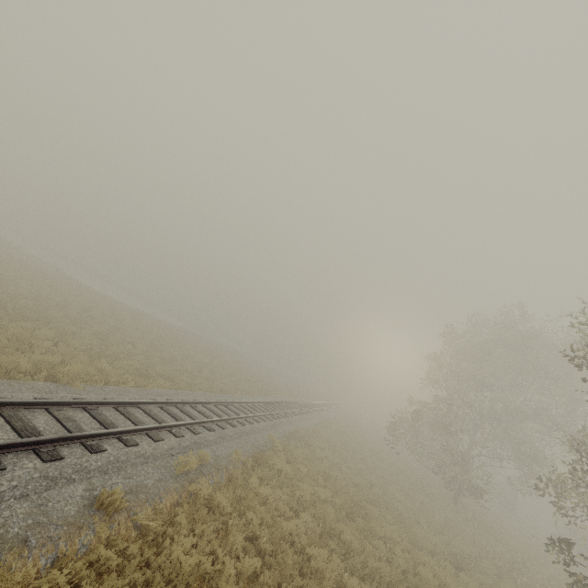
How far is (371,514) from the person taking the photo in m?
12.6

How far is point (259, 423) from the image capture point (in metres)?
16.8

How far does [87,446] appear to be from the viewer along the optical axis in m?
6.88

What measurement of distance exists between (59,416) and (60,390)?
2.22 meters

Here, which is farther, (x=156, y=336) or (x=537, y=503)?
(x=537, y=503)

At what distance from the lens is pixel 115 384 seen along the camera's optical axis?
40.0ft

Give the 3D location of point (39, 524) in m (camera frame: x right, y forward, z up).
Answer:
(-4.11, 4.76, -3.72)

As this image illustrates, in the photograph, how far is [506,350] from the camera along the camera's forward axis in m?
24.6

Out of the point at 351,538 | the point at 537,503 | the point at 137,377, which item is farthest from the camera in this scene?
the point at 537,503

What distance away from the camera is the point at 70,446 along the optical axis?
21.7 ft

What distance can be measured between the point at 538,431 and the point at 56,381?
1206 inches

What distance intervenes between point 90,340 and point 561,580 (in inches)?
1285

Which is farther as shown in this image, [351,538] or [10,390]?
[351,538]

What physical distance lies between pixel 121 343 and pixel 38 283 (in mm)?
10835

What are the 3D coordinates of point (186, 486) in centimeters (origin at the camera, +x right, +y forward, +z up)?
(-290, 796, -521)

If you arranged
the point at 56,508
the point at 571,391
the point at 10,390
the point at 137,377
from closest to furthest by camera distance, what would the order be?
1. the point at 56,508
2. the point at 10,390
3. the point at 137,377
4. the point at 571,391

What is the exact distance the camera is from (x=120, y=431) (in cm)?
792

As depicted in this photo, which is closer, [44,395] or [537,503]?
[44,395]

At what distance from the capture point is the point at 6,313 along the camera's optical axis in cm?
1403

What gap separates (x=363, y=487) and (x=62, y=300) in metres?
23.5
